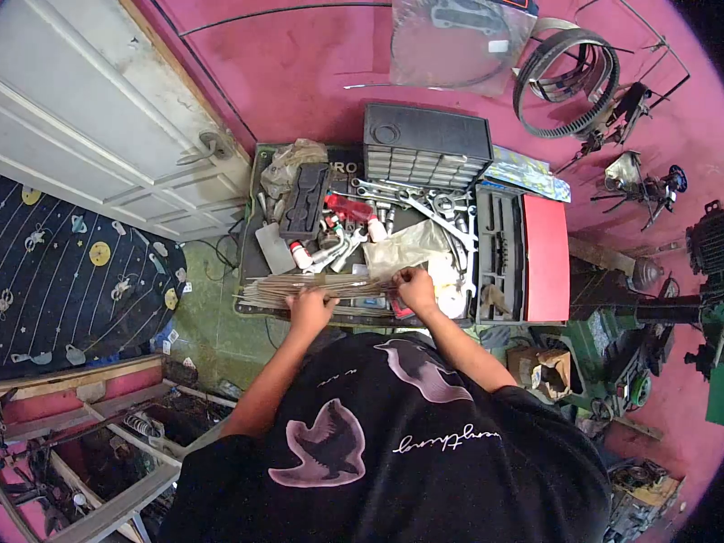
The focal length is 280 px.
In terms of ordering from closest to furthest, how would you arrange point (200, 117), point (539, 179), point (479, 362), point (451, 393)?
point (451, 393), point (479, 362), point (200, 117), point (539, 179)

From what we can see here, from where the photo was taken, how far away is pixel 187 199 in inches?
37.23

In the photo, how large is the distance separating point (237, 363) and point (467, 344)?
4.482 feet

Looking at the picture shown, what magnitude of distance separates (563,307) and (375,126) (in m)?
0.743

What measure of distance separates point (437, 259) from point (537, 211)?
37.1cm

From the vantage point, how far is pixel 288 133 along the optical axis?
759 millimetres

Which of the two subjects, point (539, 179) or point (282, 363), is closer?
point (282, 363)

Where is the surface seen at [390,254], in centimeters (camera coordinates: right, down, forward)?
(7.2, -4.3, 71.2)

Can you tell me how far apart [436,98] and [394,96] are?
10.5 centimetres

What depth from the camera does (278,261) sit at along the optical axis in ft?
2.320

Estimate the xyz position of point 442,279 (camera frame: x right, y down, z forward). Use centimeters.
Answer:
(21.6, 2.0, 72.5)

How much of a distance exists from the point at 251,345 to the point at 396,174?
1.264 metres

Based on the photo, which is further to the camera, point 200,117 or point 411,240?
point 411,240

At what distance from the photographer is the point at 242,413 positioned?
0.383 m

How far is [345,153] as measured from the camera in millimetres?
1034

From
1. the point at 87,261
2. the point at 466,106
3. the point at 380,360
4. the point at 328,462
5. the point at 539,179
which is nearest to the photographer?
the point at 328,462

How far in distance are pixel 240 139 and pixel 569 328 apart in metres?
1.563

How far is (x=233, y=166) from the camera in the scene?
763 millimetres

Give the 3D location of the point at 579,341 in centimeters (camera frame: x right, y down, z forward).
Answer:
(104.5, 32.7, 99.7)

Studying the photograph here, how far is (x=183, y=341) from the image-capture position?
4.729ft

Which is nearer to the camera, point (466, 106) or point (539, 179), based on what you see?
point (466, 106)

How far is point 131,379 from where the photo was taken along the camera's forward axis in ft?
3.472

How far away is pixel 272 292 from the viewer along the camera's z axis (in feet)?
2.331
